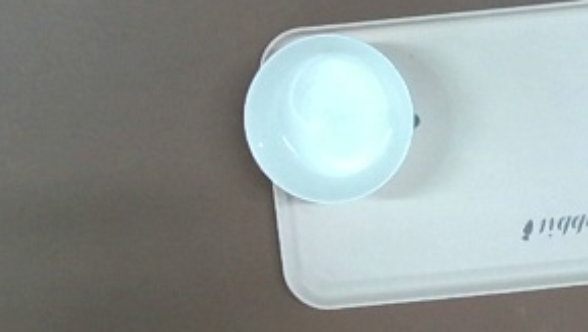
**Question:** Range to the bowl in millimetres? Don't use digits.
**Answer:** Five hundred ninety-three millimetres

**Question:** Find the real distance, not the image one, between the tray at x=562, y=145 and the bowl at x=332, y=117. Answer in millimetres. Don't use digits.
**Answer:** One hundred seventy-nine millimetres

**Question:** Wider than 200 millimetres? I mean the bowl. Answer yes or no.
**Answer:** No

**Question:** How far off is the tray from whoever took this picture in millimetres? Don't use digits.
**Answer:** Six hundred twelve millimetres

